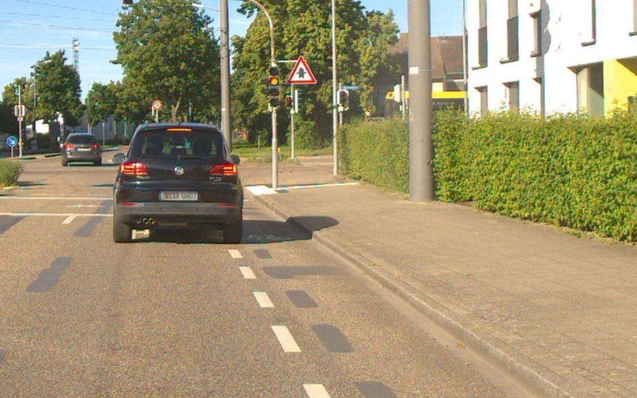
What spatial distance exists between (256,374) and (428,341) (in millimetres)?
1657

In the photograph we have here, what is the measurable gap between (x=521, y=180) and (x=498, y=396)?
36.9 feet

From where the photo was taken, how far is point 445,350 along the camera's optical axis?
8275mm

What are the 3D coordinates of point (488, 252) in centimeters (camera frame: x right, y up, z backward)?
(196, -58, -1309)

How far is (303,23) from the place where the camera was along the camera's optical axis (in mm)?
60254

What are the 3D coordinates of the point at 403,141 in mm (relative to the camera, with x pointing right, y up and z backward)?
(1901, 1251, -25308)

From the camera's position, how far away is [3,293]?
34.2ft

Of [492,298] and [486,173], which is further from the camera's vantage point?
[486,173]

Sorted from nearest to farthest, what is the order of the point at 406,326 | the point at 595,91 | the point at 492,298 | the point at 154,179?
the point at 406,326, the point at 492,298, the point at 154,179, the point at 595,91

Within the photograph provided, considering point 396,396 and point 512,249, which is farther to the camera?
point 512,249

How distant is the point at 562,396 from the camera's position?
259 inches

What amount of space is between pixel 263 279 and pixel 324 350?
12.6 ft

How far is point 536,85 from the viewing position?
27.3 meters

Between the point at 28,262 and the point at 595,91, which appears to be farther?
the point at 595,91

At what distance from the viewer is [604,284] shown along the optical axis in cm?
1034

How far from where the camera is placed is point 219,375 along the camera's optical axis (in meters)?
7.16

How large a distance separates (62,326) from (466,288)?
373cm

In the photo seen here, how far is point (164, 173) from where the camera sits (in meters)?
15.0

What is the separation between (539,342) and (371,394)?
157 centimetres

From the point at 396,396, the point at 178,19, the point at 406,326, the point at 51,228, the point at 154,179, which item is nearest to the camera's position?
the point at 396,396

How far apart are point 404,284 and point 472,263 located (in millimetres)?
1600

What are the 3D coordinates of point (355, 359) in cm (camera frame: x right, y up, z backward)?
(25, -106, -778)

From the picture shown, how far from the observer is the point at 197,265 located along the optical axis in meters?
12.9
